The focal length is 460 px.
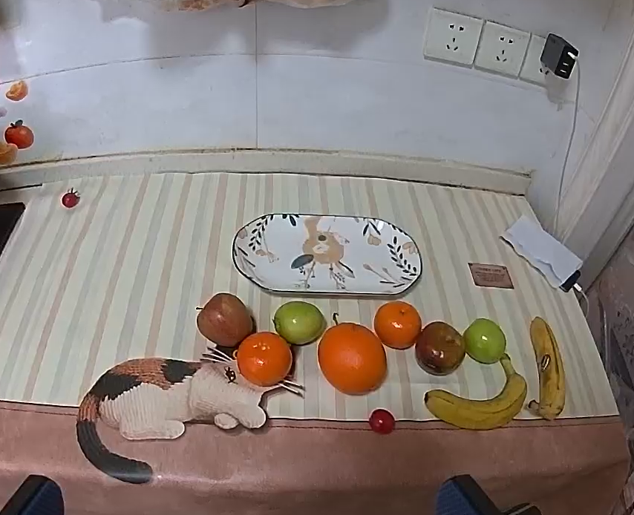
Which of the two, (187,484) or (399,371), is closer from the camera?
(187,484)

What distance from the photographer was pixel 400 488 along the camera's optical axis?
0.470 metres

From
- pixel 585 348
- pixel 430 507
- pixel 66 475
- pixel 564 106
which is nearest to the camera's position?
pixel 66 475

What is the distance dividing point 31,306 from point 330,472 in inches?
19.24

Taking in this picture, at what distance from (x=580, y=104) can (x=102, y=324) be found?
912mm

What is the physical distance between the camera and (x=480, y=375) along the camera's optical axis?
58.3 centimetres

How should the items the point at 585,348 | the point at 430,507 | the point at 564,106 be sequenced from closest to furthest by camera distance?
the point at 430,507
the point at 585,348
the point at 564,106

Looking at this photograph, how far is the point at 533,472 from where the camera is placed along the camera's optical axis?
49.5 centimetres

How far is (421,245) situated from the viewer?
2.444 feet

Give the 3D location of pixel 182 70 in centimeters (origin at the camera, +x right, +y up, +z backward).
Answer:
(-20.6, 31.7, -68.4)

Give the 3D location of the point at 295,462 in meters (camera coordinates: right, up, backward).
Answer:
(-0.021, -0.227, -0.471)

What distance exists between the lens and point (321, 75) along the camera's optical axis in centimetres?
71.6

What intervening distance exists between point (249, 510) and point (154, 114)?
64.7 cm

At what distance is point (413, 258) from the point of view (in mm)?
687

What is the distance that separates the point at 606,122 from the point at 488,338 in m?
0.464

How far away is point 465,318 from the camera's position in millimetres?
649

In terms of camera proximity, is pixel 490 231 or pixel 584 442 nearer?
pixel 584 442

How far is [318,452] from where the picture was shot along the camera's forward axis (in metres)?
0.482

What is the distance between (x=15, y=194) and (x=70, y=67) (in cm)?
29.4

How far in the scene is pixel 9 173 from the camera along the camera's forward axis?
29.57 inches

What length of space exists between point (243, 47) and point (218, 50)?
39 millimetres

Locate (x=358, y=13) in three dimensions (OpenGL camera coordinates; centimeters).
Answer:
(7.6, 38.2, -63.7)

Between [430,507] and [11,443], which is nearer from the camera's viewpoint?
[11,443]
